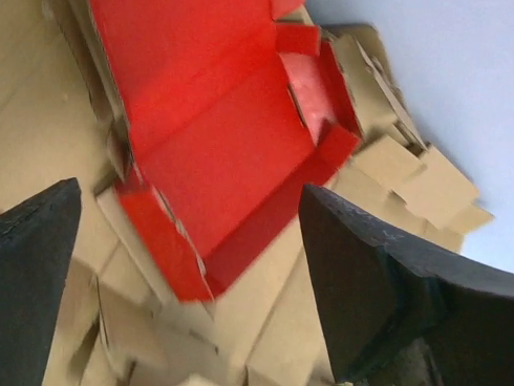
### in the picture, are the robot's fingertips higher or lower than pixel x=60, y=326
Higher

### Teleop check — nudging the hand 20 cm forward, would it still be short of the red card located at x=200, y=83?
No

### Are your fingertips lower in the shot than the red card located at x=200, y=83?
Yes

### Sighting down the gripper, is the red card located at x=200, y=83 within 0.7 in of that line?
No

